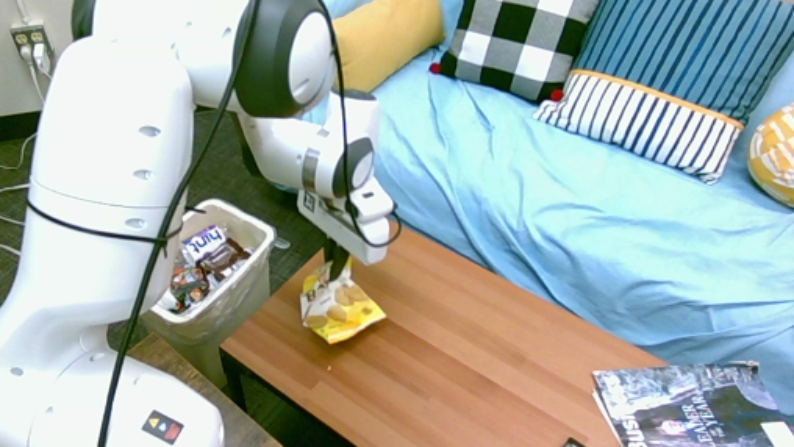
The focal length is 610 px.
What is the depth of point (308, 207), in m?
1.074
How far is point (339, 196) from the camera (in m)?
0.863
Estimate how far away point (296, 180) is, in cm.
86.9
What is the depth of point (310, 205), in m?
1.069
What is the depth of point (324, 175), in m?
0.843
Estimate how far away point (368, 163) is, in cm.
87.0
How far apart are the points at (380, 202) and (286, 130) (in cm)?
19.2
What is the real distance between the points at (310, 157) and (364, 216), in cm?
14.2
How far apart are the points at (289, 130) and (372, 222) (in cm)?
19.8
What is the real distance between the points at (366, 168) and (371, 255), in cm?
15.7
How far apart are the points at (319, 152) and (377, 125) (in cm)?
12.6
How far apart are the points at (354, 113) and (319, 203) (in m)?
0.214
